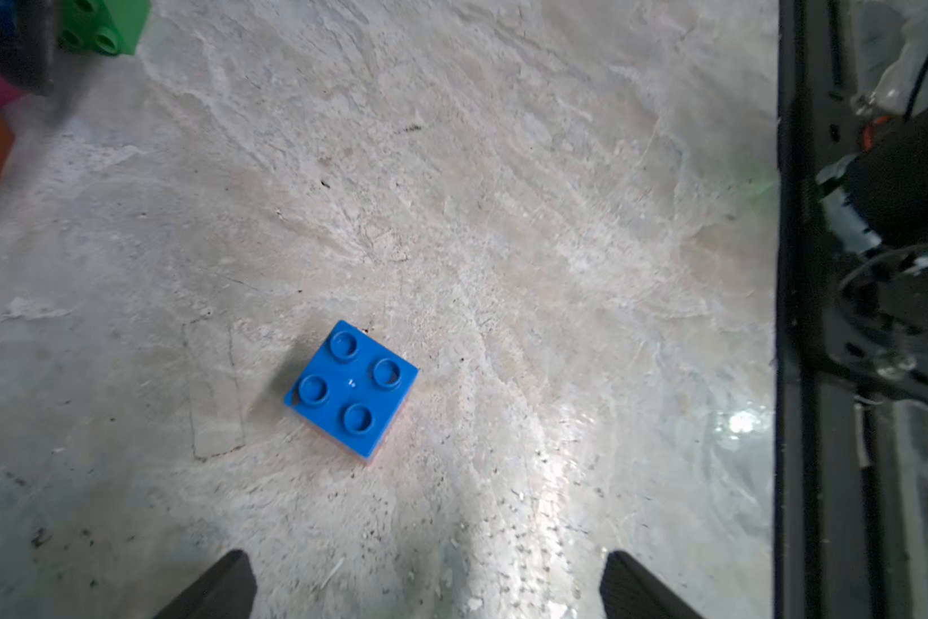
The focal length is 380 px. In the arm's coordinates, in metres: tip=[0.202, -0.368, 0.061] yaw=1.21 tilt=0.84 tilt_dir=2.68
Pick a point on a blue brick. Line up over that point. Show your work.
Blue brick: pixel (352, 388)
Spot straight below the gripper: (412, 542)
Gap right in the image ≈ -0.023 m
Gap up in the image ≈ 0.046 m
Image right, in the arm's axes = (cos(yaw), sin(yaw)) = (cos(1.21), sin(1.21)) = (0.353, 0.936)
Image up, in the arm's axes = (-sin(yaw), cos(yaw)) = (-0.936, 0.353)
Move = gap right · image right + gap up · image up = -0.023 · (0.353, 0.936) + 0.046 · (-0.936, 0.353) = (-0.051, -0.005) m
New position = tip + move = (0.202, -0.368) + (-0.051, -0.005) = (0.151, -0.373) m
Length of the move = √((-0.051)² + (-0.005)²) = 0.051 m
Lined up to begin with (within 0.02 m)? 0.051 ≥ 0.02, so no
